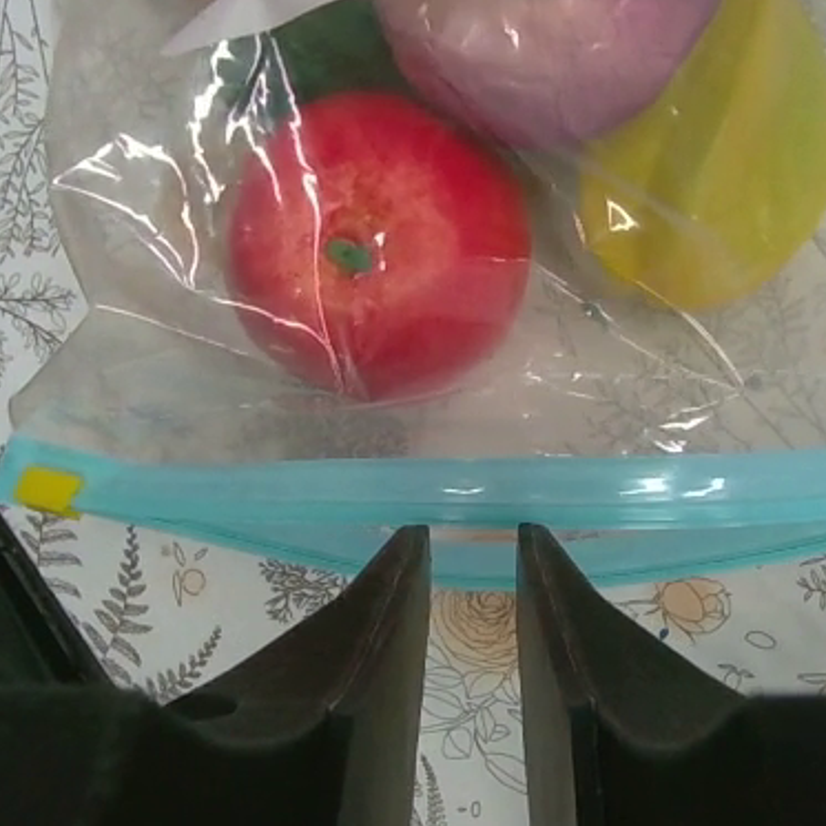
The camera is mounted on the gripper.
Would the red apple at column 381, row 240 make it through a 6 centimetres-wide passage?
no
